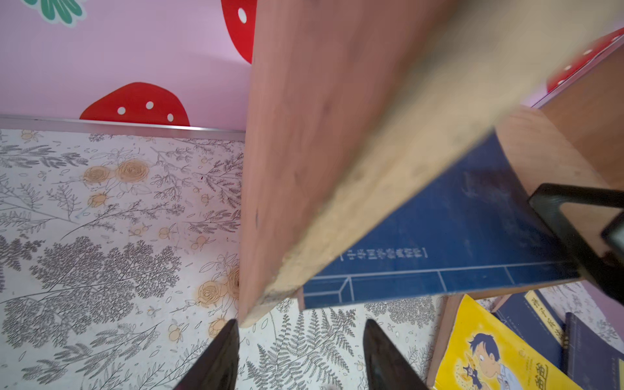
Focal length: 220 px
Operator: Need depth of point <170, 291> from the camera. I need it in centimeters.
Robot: approximately 26.4 centimeters
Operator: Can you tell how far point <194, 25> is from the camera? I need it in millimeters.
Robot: approximately 285 millimeters
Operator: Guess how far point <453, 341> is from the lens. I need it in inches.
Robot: approximately 12.5 inches
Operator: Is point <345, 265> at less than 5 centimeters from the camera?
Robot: nope
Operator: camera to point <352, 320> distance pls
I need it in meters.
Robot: approximately 0.309 meters
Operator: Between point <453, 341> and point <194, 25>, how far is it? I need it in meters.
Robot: approximately 0.543 meters
